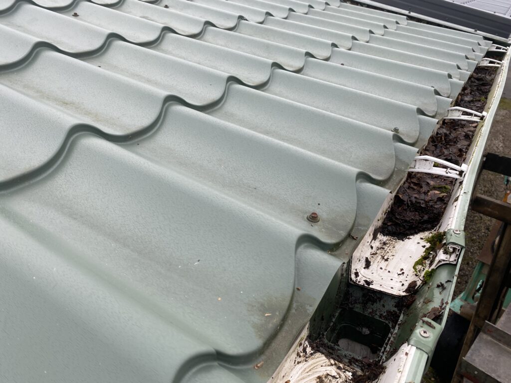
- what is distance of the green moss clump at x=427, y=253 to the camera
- It's roughly 1073 mm from the lens.
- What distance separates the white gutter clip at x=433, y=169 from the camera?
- The depth is 1224 mm.
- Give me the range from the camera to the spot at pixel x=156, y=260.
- Estimated at 891 mm.
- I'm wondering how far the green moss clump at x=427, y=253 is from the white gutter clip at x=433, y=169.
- The distance is about 229 mm.
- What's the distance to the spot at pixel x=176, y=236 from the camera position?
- About 920 mm from the camera.
